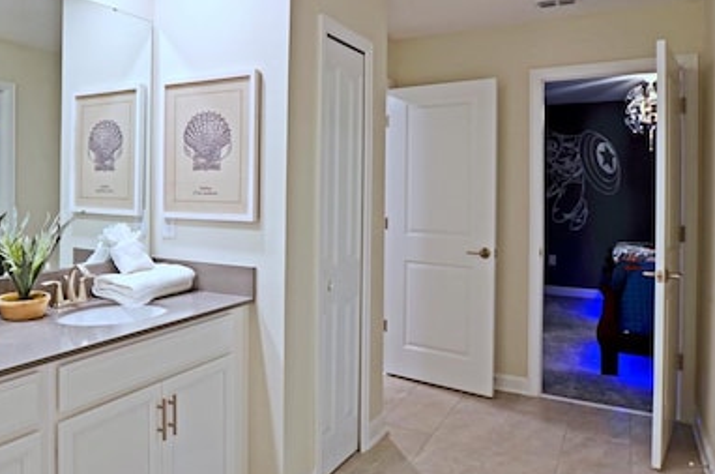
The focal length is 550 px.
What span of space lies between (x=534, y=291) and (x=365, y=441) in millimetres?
1549

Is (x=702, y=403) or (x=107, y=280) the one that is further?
(x=702, y=403)

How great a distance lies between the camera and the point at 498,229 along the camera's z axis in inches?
153

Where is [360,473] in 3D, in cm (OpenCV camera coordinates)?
(-1, 111, 276)

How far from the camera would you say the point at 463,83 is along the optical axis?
3691 millimetres

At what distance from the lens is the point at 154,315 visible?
6.44 feet

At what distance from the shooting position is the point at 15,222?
194cm

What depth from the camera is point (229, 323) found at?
218 centimetres

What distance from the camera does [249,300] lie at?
88.8 inches

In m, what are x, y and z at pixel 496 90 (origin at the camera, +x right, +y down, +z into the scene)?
(0.90, -0.97, 3.70)

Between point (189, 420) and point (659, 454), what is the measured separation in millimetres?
2246

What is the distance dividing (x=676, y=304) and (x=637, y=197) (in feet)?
12.3

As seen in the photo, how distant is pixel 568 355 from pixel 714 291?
2072mm

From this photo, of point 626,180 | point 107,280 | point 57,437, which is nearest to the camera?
point 57,437

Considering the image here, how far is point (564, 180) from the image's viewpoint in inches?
277

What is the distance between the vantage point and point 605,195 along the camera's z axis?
22.5ft

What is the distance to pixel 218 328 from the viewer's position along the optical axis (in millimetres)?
2118

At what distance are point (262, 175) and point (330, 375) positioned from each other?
1.04m

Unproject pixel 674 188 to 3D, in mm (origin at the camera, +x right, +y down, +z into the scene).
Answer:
(1548, -257, 2967)

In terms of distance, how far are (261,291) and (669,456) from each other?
2.30 metres

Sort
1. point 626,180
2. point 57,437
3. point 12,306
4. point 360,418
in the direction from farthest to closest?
point 626,180, point 360,418, point 12,306, point 57,437

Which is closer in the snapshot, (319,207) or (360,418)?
(319,207)

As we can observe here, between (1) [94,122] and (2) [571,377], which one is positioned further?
(2) [571,377]
